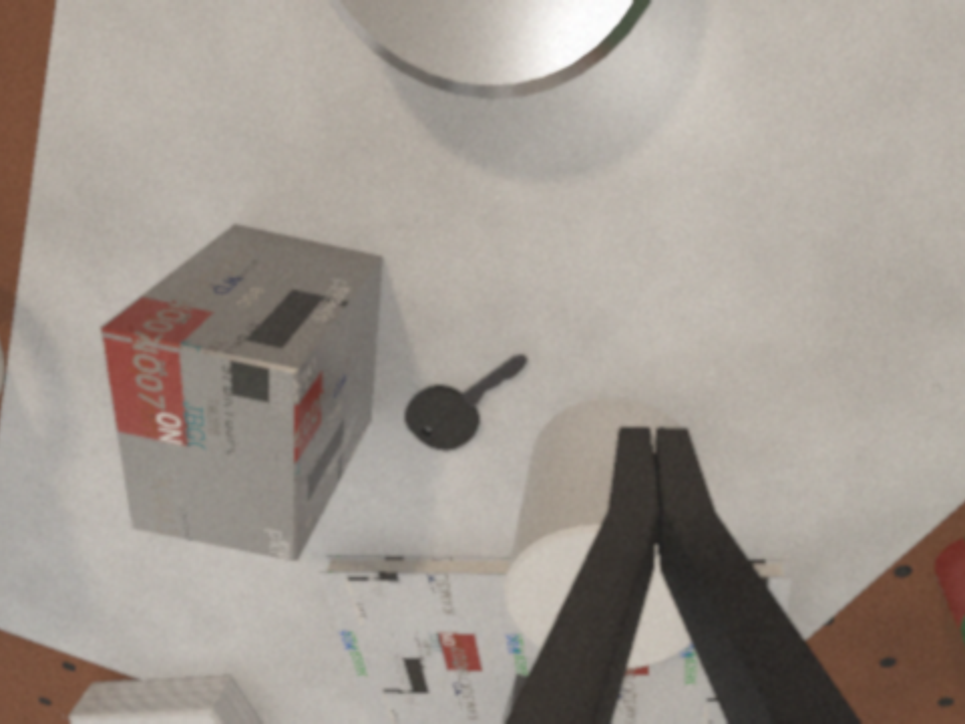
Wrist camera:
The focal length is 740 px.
Operator: Is the gripper to the left of the cylinder at pixel (x=571, y=523) in the image? Return a boolean.
Robot: false
Operator: Along the approach vector, what's the offset from the TCP to the cylinder at pixel (x=571, y=523)?
Robot: 5.2 centimeters
Operator: Would you say the box at pixel (x=244, y=389) is less than 5.2 centimeters from the gripper's fingertips? Return a boolean.
Robot: false
